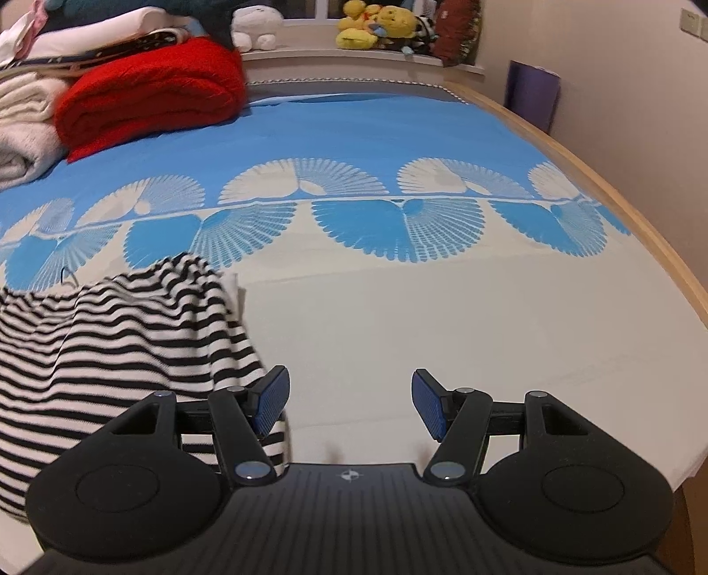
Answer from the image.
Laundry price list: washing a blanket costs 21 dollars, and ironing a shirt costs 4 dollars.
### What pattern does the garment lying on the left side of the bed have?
It has black and white stripes.

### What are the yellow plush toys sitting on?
The window sill

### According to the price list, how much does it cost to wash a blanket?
Washing a blanket costs 21 dollars.

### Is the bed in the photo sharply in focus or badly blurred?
Sharply in focus

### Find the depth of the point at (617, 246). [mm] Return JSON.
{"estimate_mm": 476}

